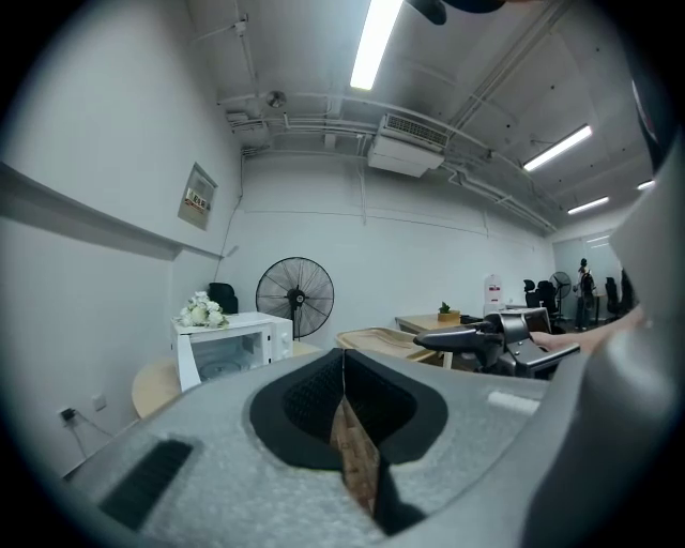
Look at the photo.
Estimate the camera's range to the spot at pixel x=430, y=224. In meters, please. Round it.

Roughly 2.4 m

Depth to the spot at pixel x=376, y=139, please. In meters, please. Round it.

Roughly 1.7 m

Can you tell how far the spot at pixel x=216, y=325 is from the camera (meters)? Round it.

Roughly 0.5 m

What's the depth of the spot at pixel x=382, y=292 in this frame (meters)? Round it.

Roughly 2.2 m

Would you say the spot at pixel x=393, y=123 or the spot at pixel x=396, y=277 is farther from the camera?

The spot at pixel x=396, y=277

